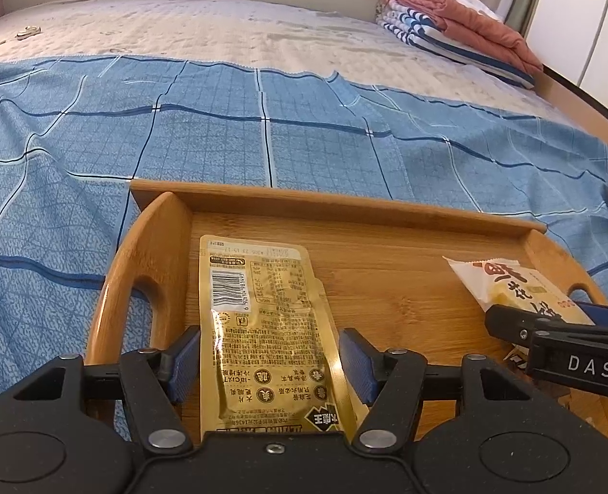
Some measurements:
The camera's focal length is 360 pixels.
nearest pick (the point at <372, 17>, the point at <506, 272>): point at <506, 272>
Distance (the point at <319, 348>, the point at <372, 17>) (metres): 1.459
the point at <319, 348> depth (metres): 0.165
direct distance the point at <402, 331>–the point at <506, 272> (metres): 0.086
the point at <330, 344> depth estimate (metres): 0.167
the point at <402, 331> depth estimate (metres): 0.199
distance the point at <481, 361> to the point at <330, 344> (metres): 0.086
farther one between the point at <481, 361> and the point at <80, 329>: point at <80, 329>
